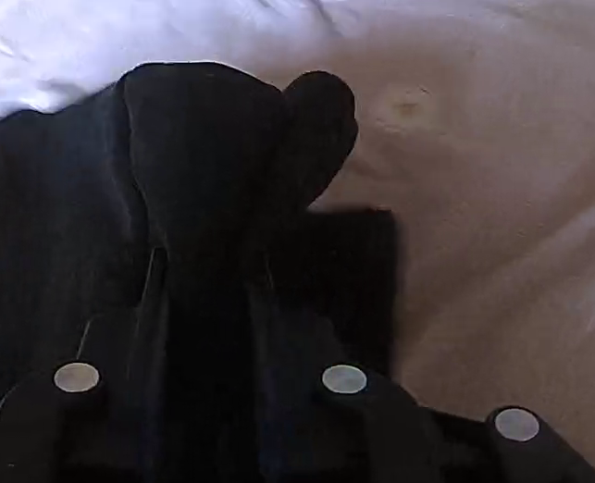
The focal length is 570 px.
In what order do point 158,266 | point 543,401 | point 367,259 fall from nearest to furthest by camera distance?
point 158,266, point 543,401, point 367,259

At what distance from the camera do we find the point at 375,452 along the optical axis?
0.234 ft

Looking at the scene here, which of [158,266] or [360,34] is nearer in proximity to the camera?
[158,266]

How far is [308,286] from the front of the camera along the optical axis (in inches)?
7.92

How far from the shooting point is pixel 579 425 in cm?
17.1

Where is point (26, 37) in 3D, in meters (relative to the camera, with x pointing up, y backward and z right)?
(0.150, -0.372, -0.203)

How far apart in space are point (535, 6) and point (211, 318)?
258 mm

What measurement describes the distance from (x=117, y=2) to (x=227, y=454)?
0.356 m

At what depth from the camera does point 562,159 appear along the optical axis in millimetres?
221

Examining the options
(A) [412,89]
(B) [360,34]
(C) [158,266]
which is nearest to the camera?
(C) [158,266]

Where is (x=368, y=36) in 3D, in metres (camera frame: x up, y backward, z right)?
(0.109, -0.292, 0.041)

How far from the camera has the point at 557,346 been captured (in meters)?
0.186

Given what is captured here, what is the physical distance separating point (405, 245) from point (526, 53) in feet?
0.404

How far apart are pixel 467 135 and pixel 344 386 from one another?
185 mm

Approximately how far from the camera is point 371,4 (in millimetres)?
306

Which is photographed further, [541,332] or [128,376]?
[541,332]

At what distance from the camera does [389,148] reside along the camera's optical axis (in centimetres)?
25.0

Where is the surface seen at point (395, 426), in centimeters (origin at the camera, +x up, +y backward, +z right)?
(-2.6, -7.6, 1.4)

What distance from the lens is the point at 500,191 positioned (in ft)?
0.725

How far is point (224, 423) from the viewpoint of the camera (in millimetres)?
105

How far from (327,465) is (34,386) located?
0.044 meters

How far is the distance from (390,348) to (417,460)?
130 millimetres
